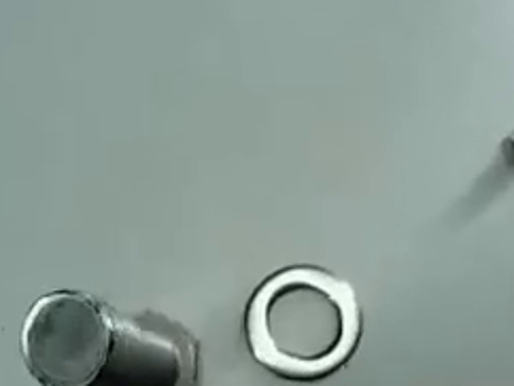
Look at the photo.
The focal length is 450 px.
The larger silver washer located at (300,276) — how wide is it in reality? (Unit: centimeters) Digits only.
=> 3.6
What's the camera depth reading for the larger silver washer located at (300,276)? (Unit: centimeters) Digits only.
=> 14.3
